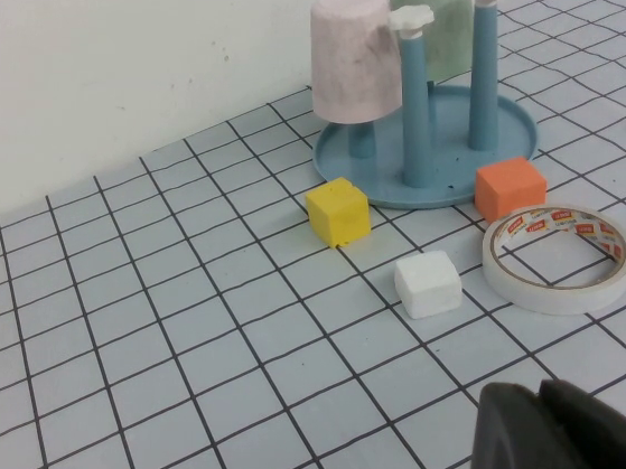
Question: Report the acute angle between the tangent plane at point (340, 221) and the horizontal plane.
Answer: 88 deg.

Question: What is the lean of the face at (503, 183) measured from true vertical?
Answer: 86 deg.

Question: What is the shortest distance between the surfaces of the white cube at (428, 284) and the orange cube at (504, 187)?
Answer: 2.6 inches.

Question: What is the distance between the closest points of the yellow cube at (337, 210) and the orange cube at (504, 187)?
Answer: 3.1 inches.

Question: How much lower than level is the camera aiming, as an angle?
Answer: 38 deg.

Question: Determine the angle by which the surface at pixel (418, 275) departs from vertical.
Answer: 87 deg.

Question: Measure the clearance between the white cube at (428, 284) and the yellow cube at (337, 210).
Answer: 2.6 inches.

